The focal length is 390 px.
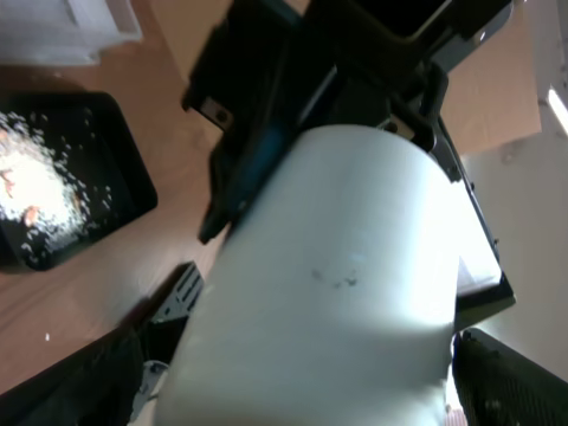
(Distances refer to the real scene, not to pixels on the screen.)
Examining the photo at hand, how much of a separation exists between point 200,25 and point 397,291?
3.202ft

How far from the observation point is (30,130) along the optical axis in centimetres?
47.0

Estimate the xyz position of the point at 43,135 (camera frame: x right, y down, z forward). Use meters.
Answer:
(-0.303, -0.098, 0.488)

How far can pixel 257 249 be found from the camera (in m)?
0.089

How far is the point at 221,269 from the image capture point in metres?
0.092

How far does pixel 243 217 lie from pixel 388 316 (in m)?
0.044

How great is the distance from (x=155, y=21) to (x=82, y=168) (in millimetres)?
523

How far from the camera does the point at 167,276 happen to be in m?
0.658

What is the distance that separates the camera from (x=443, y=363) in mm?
83

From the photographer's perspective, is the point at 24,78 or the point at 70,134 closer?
the point at 24,78

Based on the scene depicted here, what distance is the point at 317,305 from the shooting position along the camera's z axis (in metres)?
0.076

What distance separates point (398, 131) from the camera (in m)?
0.159

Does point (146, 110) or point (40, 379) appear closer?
point (40, 379)

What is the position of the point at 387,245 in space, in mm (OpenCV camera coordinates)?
(24, 7, 88)

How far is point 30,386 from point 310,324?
0.050 metres

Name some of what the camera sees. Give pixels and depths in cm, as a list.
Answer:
- black tray (43, 178): 46.9 cm
- cup (326, 260): 8.3 cm

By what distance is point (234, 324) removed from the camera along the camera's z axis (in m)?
0.076
